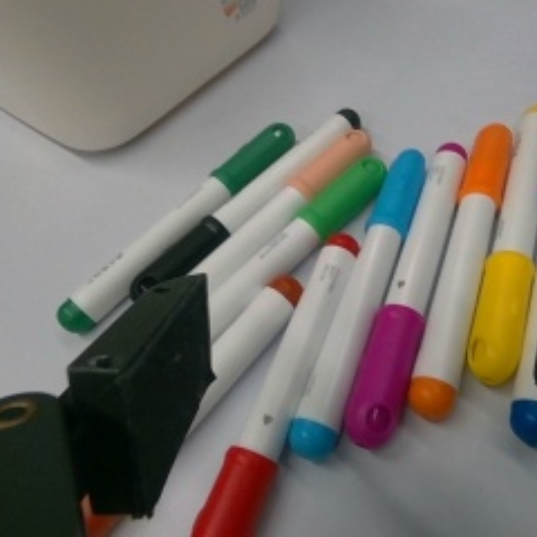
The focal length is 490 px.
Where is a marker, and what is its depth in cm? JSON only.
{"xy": [97, 296], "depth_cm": 20.0}
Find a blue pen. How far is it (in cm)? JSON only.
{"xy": [318, 419], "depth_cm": 15.4}
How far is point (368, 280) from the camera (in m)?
0.181
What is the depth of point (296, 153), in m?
0.230
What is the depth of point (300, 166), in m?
0.226
